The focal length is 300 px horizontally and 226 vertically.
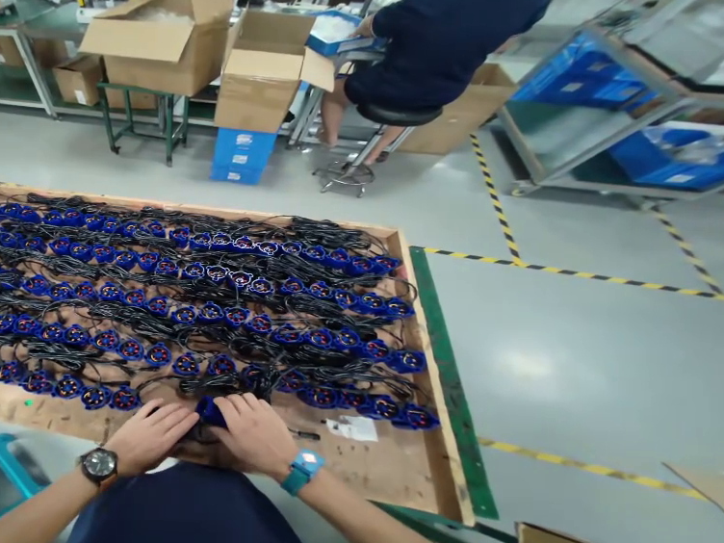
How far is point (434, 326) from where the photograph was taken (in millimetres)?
900

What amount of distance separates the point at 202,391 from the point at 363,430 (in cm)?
28.8

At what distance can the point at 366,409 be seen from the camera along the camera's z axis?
605 mm

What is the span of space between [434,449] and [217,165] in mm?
2044

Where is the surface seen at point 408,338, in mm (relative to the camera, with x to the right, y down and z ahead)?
(81, 174, 759)

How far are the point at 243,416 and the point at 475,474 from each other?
48.6 cm

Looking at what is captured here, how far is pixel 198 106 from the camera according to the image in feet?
6.686

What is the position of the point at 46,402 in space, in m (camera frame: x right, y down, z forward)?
(-0.481, 0.313, 0.340)

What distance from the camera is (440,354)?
0.864 metres

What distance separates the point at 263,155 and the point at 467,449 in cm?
188.7

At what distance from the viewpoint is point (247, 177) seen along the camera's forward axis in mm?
2060

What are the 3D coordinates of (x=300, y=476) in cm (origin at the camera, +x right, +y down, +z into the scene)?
(-5.9, 33.2, 39.3)

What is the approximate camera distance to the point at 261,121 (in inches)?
64.77

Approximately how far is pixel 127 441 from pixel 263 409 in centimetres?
21.0

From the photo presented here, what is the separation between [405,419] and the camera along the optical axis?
2.044 ft

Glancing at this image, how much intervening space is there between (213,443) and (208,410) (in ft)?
0.274

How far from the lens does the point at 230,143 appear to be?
1778 mm

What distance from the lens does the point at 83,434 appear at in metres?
0.357
